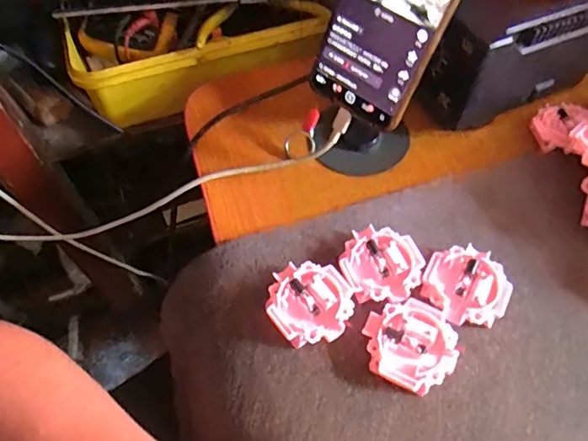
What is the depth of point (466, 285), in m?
0.315
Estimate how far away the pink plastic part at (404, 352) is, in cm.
30.2
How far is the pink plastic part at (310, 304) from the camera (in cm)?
31.8
